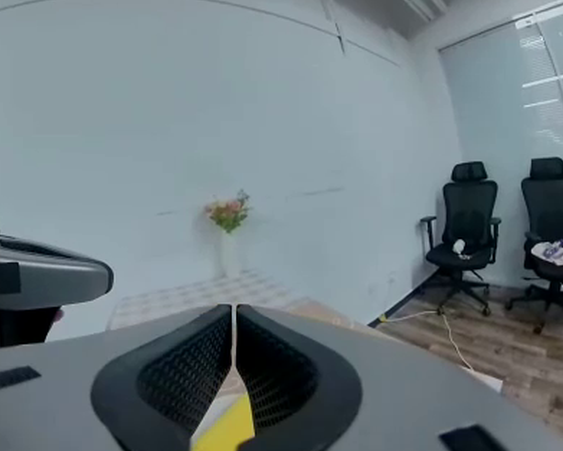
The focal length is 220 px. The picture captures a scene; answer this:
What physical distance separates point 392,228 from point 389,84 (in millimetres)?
1170

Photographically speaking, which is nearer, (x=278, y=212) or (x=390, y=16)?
(x=278, y=212)

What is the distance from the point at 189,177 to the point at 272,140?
44.1 centimetres

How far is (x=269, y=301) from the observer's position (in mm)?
685

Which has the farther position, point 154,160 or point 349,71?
point 349,71

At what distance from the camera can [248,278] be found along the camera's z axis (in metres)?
0.876

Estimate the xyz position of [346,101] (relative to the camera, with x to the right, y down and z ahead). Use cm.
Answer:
(43.9, -77.2, 125.9)

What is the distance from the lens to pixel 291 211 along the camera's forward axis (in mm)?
1077

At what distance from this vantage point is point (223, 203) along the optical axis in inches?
30.56

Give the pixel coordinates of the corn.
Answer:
(223,434)

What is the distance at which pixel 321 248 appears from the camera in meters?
1.205

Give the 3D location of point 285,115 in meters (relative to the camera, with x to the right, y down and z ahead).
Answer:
(0.036, -0.549, 1.022)

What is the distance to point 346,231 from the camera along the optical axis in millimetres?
1303

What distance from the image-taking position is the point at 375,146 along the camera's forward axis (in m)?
1.421

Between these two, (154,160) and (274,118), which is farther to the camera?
(274,118)

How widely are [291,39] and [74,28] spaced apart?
114.5 centimetres

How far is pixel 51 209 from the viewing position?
1.711ft

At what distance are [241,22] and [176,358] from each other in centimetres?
136.6
